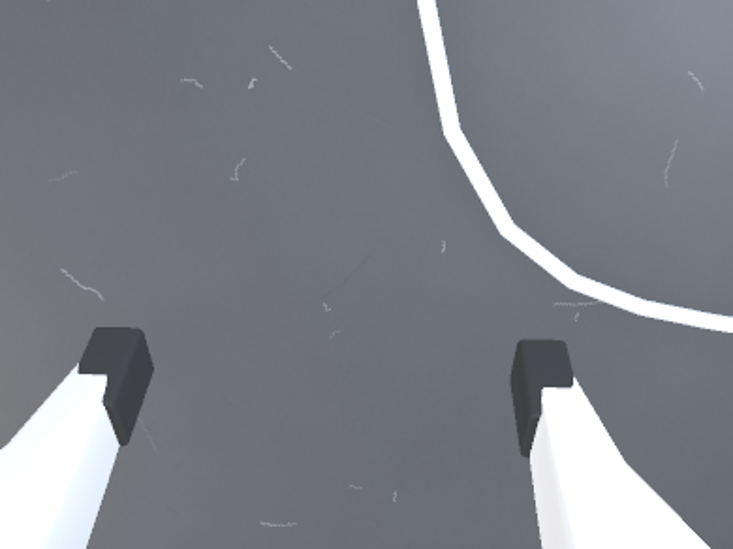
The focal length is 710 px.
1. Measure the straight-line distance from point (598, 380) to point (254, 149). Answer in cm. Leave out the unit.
8.7
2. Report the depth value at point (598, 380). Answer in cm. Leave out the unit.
15.1
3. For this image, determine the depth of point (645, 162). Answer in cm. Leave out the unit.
14.4
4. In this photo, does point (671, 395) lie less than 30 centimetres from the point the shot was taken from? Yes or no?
Yes
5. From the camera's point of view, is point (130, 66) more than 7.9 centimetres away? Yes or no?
Yes
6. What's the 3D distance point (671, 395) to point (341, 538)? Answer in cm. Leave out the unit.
7.8
